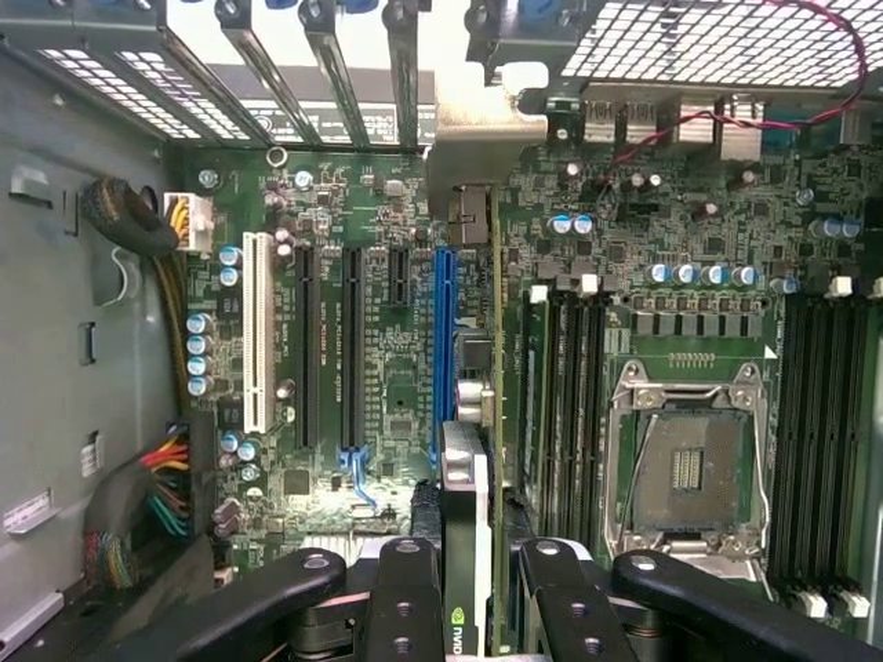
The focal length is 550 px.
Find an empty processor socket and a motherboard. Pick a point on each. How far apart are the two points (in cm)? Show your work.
Empty processor socket: pixel (691, 470), depth ~ 25.5 cm
Motherboard: pixel (691, 206), depth ~ 24.6 cm
Gap in the image plane ~ 12.3 cm
Depth gap = 25.5 - 24.6 = 0.9 cm
Straight-line distance = sqrt(gap in the image plane**2 + depth gap**2) = sqrt(12.3**2 + 0.9**2) = 12.3 cm
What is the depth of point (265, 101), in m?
0.184
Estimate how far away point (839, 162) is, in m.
0.250
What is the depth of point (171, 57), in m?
0.146
